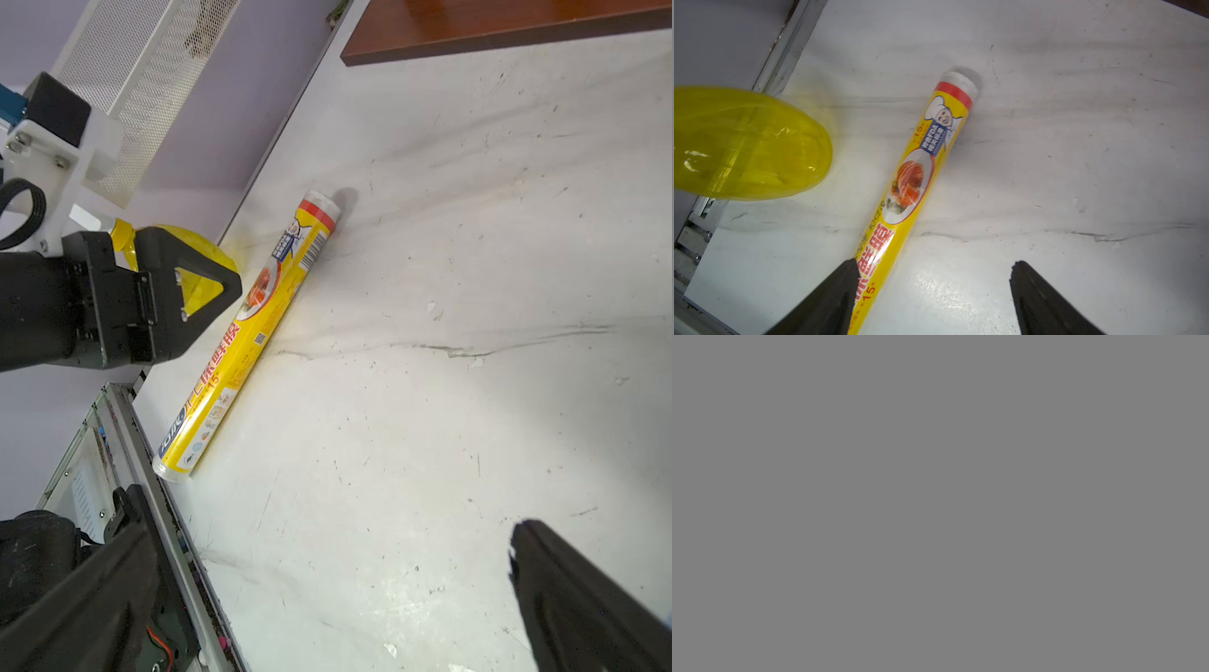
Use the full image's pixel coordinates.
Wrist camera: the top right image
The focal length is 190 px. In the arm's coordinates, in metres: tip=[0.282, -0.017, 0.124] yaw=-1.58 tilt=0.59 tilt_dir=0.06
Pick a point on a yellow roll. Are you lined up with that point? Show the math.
Yellow roll: pixel (905, 186)
Going straight down, the gripper lands at: (943, 229)
Offset right in the image ≈ -0.032 m
Offset up in the image ≈ 0.042 m
Image right, in the arm's axes = (cos(yaw), sin(yaw)) = (cos(-1.58), sin(-1.58)) = (-0.009, -1.000)
Image up, in the arm's axes = (-sin(yaw), cos(yaw)) = (1.000, -0.009)
Move = offset right × image right + offset up × image up = -0.032 × (-0.009, -1.000) + 0.042 × (1.000, -0.009) = (0.042, 0.032) m
Target = tip + move = (0.282, -0.017) + (0.042, 0.032) = (0.324, 0.015) m
Distance to move = √(0.042² + 0.032²) = 0.053 m
Lined up (within 0.02 m)? 0.053 ≥ 0.02, so no
